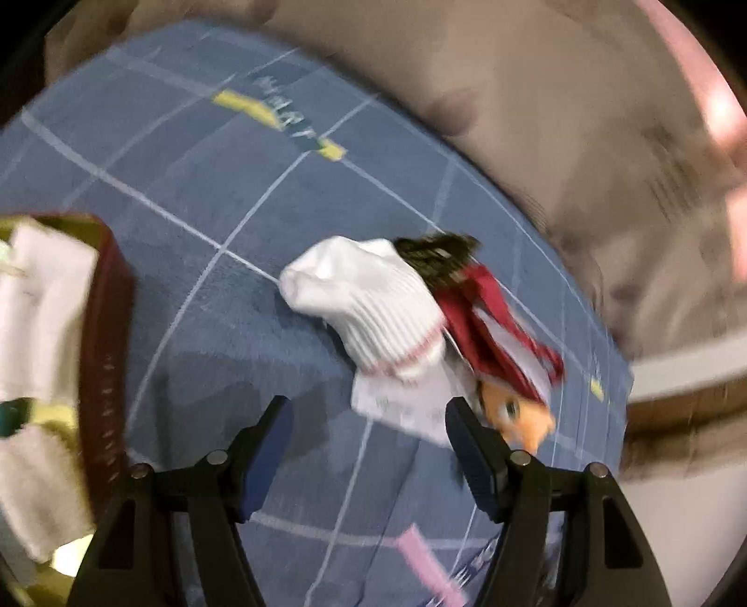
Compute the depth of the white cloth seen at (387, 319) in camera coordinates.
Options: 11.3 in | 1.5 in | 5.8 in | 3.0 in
5.8 in
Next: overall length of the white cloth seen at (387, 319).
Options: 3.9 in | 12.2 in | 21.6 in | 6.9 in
3.9 in
